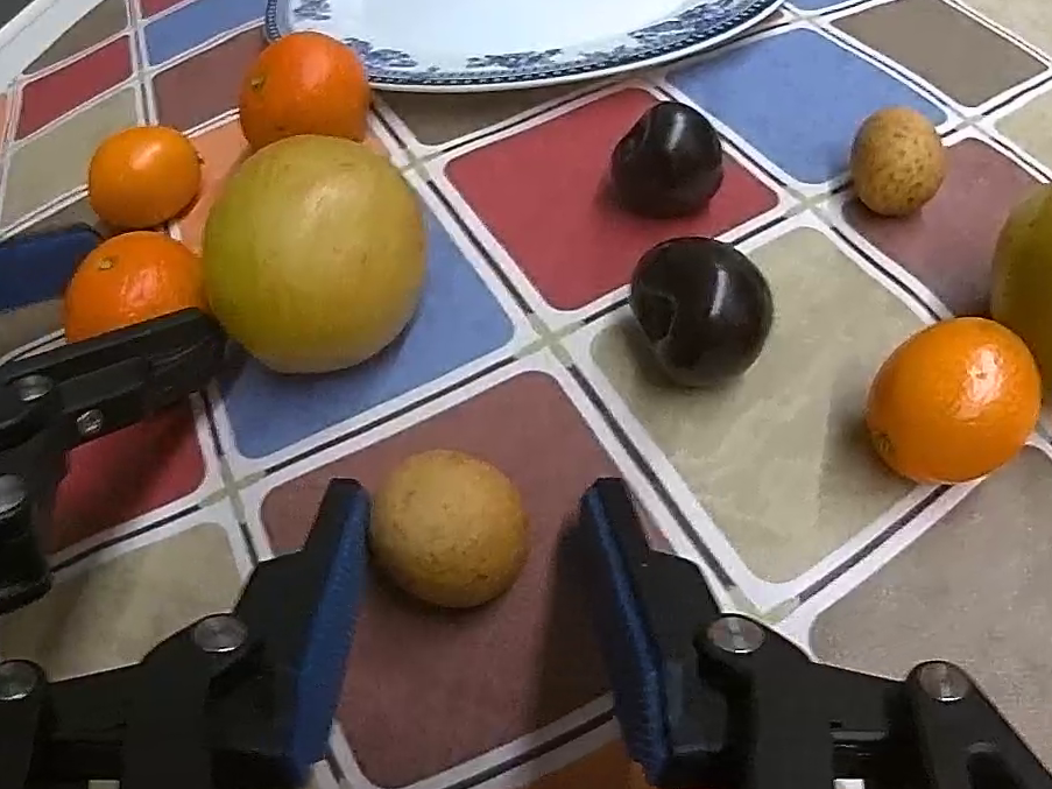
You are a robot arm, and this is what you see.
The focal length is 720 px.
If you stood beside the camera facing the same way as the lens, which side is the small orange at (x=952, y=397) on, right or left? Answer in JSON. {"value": "right"}
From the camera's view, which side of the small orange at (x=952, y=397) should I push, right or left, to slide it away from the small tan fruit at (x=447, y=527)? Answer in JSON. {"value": "left"}
